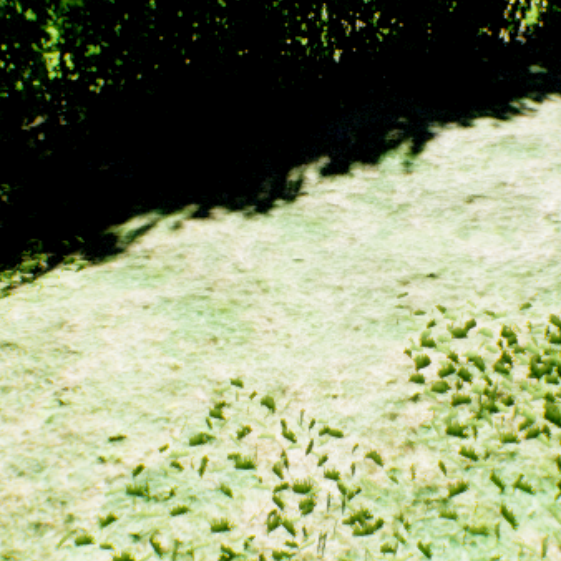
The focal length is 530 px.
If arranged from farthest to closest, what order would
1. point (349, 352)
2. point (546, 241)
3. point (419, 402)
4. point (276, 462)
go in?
point (546, 241), point (349, 352), point (419, 402), point (276, 462)

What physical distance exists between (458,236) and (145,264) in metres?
2.62

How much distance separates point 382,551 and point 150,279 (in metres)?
2.55

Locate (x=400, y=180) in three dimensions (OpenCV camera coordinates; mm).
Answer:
(1223, -1019, 5226)

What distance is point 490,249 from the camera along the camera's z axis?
4.28 metres

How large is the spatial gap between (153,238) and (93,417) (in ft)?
6.18

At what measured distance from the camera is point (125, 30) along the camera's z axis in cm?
566

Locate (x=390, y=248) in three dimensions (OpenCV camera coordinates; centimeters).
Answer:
(94, -28, 439)

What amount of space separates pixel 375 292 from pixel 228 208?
172 centimetres

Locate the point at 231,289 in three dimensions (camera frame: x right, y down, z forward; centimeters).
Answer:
(-35, 6, 397)

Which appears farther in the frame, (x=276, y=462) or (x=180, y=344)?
(x=180, y=344)

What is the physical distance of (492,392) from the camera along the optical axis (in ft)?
9.53

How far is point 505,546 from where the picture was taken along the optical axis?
2.34 metres

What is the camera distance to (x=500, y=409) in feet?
9.39

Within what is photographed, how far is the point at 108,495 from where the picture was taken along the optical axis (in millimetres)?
2575

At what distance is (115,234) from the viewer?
183 inches

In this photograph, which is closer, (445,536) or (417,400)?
(445,536)

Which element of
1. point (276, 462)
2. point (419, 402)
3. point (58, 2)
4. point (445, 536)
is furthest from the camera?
point (58, 2)

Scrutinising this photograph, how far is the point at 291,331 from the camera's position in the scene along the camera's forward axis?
358 cm

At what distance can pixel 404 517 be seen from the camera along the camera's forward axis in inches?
98.2

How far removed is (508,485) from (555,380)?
31.1 inches

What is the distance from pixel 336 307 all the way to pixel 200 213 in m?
1.71

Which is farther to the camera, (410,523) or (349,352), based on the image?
(349,352)
